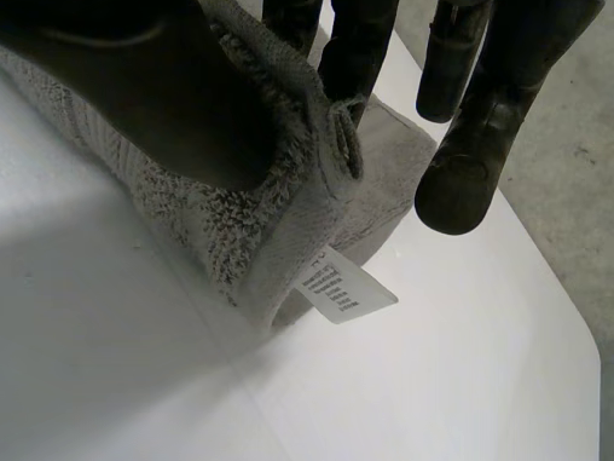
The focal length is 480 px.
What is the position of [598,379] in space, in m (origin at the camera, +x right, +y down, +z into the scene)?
(0.348, 0.177, 0.566)

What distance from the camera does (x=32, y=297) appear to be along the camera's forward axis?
15.7cm

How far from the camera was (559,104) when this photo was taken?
0.587 metres

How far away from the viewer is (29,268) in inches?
6.33

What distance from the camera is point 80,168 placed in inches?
7.61

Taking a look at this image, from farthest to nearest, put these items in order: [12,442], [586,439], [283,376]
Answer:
[586,439]
[283,376]
[12,442]

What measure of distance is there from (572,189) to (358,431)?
506 millimetres

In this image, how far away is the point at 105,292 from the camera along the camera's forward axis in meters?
0.176

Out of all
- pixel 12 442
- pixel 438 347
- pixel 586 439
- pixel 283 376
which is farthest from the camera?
pixel 586 439

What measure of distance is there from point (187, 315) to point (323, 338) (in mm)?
81

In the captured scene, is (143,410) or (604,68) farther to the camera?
(604,68)

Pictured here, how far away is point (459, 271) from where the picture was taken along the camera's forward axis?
1.361ft

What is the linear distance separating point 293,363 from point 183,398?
62mm

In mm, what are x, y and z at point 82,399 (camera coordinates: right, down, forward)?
(-74, 56, 154)

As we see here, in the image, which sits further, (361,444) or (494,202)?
(494,202)

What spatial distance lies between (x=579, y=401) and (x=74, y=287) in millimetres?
506

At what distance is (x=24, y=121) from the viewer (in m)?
0.185

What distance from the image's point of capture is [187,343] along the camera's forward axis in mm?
191

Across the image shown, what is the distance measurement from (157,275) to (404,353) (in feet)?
0.549

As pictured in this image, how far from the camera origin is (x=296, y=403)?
0.708 ft

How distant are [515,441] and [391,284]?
15.4cm

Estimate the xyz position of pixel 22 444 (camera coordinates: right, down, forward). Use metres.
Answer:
(-0.084, 0.063, 0.137)

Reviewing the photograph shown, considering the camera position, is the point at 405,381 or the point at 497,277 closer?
the point at 405,381
